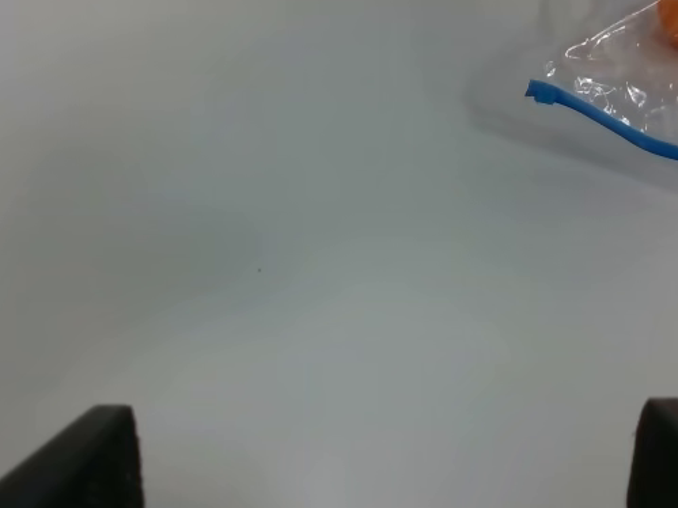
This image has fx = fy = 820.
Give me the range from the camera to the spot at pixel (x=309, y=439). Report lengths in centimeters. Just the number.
35.2

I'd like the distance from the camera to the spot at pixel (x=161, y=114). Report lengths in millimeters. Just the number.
409

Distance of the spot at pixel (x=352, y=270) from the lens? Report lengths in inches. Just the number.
15.0

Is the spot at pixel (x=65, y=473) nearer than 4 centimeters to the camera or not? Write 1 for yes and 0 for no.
0

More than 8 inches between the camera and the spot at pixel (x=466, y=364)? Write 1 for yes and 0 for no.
1

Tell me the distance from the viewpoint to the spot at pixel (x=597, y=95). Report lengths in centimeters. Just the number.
41.5

